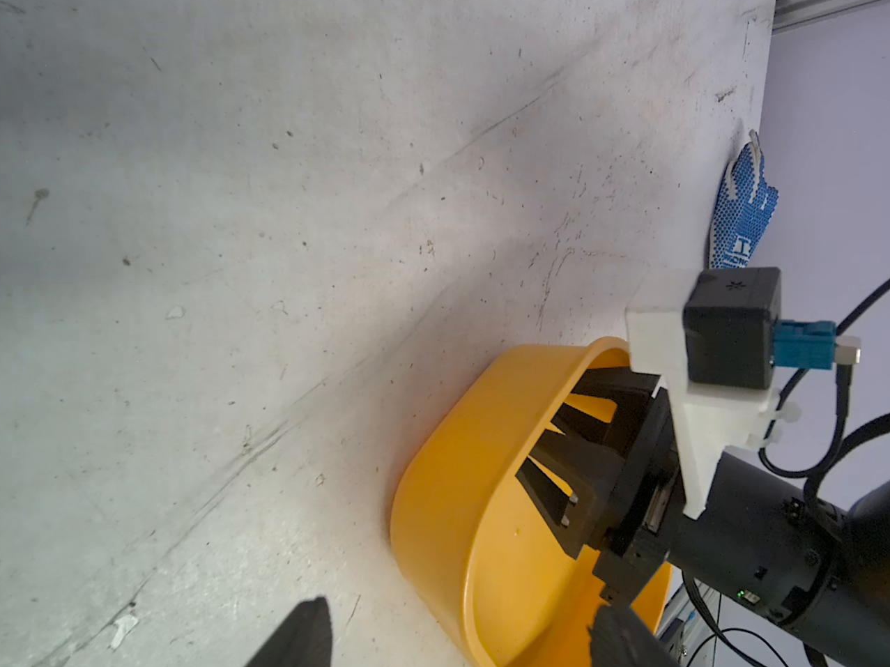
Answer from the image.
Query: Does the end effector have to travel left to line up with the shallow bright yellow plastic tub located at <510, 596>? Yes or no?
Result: No.
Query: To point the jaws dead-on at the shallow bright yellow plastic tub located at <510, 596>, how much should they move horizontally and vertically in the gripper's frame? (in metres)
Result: 0.027 metres to the right, 0.181 metres down.
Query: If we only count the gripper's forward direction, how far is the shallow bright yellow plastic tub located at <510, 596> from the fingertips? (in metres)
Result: 0.149 metres.
